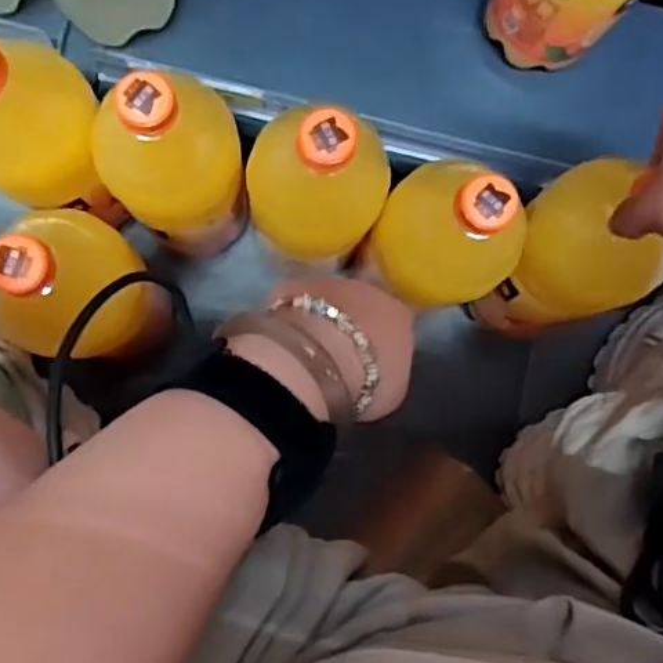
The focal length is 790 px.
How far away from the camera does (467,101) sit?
61.0 centimetres

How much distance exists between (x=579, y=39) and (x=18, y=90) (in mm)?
371

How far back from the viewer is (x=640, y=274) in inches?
18.26

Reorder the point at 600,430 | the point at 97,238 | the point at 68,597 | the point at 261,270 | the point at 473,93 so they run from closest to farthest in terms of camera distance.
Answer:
the point at 68,597 → the point at 600,430 → the point at 97,238 → the point at 473,93 → the point at 261,270

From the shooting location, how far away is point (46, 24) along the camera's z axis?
1.880 feet

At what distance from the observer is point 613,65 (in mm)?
609

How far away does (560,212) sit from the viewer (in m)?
0.477

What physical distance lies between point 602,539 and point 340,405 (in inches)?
5.72

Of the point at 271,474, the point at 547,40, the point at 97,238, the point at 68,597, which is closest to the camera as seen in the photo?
the point at 68,597

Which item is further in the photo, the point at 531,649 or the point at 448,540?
the point at 448,540

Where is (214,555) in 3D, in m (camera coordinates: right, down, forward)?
(-0.036, 0.069, 0.247)

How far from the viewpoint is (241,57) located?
0.588 metres

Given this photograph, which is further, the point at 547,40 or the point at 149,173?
the point at 547,40

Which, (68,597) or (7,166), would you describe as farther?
(7,166)

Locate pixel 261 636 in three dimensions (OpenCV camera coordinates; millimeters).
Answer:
(-26, 113, 302)

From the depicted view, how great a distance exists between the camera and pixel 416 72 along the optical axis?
0.607 meters

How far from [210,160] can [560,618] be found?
31.1 centimetres

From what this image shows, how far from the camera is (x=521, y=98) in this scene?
60.9cm

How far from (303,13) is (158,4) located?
0.367 feet

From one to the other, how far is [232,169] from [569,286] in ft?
0.726

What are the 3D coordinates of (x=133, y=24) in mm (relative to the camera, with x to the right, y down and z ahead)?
(-143, -221, 558)

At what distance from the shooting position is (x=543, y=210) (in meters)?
0.482

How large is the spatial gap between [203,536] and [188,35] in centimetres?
44.4
